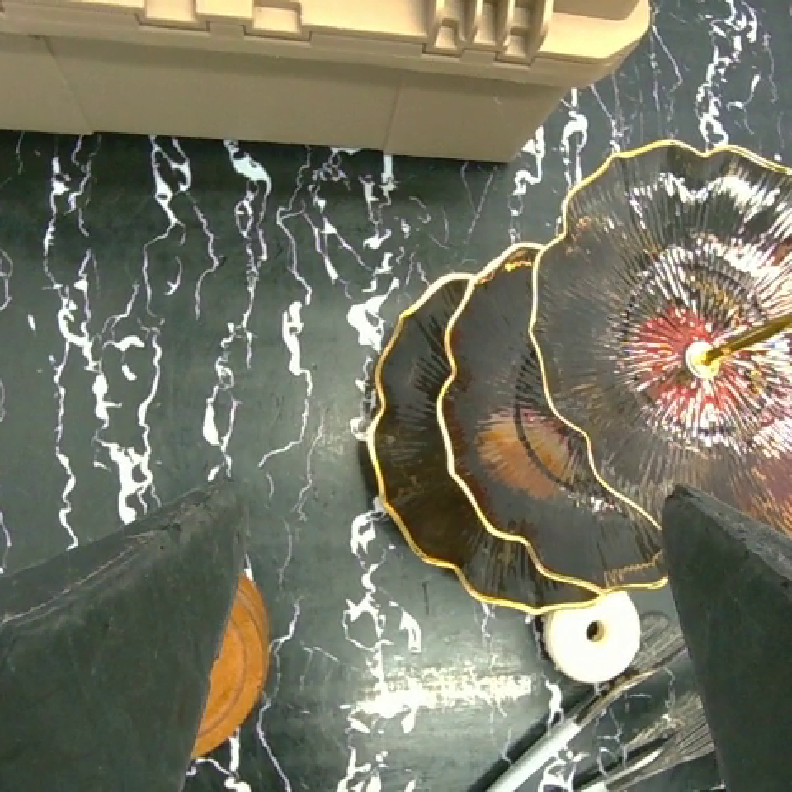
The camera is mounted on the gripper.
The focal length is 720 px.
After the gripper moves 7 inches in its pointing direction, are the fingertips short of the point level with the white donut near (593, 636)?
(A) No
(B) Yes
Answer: (A)
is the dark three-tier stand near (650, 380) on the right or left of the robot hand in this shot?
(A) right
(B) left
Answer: (A)
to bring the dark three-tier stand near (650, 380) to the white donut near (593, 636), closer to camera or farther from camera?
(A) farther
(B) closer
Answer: (A)
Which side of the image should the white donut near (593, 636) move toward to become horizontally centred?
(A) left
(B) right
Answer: (A)
